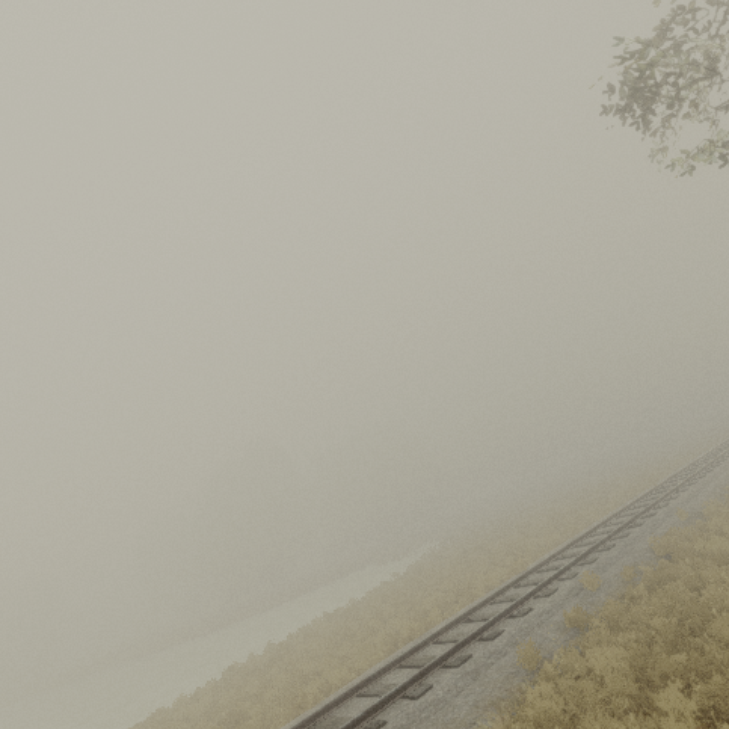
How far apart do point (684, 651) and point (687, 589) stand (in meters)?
2.80

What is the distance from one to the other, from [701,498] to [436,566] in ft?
44.3

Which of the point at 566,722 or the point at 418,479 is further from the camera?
the point at 418,479

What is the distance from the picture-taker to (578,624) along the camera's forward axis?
383 inches

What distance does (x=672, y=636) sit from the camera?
784 cm

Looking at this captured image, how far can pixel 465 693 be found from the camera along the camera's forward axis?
8.67 metres

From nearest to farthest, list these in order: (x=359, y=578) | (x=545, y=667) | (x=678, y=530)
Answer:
(x=545, y=667), (x=678, y=530), (x=359, y=578)

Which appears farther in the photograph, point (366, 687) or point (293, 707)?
point (293, 707)

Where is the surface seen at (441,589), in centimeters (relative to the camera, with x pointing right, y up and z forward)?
(322, -931, 1945)

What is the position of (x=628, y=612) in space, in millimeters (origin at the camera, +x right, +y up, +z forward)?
(5492, -5159, 9558)

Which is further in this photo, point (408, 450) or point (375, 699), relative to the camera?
point (408, 450)

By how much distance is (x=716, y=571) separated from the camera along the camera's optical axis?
9.72m

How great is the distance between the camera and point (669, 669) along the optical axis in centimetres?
682

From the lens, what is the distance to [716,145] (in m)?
8.43

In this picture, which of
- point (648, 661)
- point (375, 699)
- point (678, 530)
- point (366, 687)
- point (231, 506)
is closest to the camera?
point (648, 661)

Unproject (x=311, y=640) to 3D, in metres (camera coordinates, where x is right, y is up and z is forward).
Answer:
(-1.94, -10.55, 18.23)

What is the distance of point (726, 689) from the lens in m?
5.89

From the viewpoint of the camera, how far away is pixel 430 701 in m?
8.66
